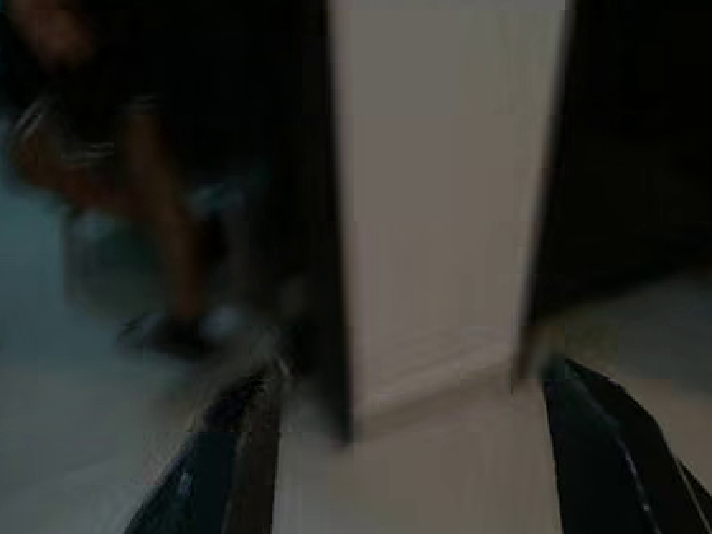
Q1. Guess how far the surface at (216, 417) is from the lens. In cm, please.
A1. 9.1

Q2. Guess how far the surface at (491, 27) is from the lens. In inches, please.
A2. 35.1

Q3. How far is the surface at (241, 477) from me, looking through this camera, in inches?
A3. 3.2

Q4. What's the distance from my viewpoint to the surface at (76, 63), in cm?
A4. 99.5

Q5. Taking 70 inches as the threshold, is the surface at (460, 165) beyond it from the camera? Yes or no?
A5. no

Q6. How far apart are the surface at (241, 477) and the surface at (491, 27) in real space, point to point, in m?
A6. 0.898

